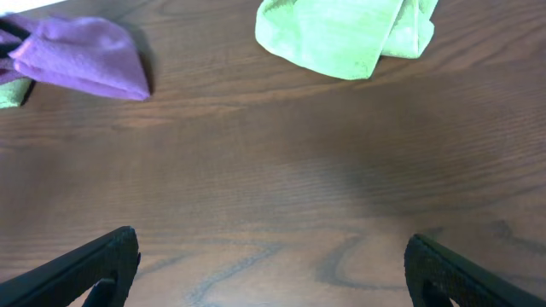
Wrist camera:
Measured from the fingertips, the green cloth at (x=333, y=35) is 336 mm away.
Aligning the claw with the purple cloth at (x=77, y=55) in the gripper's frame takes 247 mm to the left and 39 mm up.
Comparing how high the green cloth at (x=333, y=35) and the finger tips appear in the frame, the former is higher.
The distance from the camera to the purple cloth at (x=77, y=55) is 347 mm.
